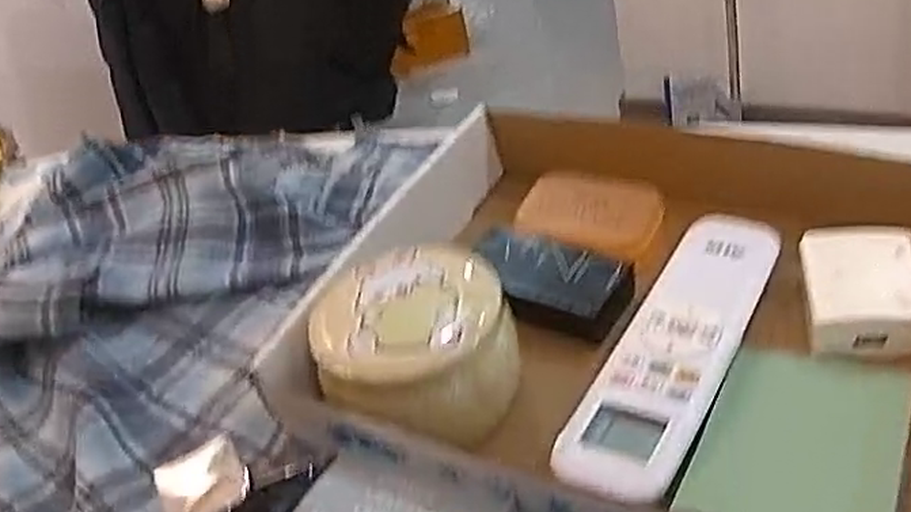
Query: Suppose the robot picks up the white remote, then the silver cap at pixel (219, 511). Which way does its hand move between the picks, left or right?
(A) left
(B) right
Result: A
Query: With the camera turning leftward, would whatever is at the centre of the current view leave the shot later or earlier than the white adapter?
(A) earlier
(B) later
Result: B
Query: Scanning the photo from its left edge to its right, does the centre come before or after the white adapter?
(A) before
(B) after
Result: A
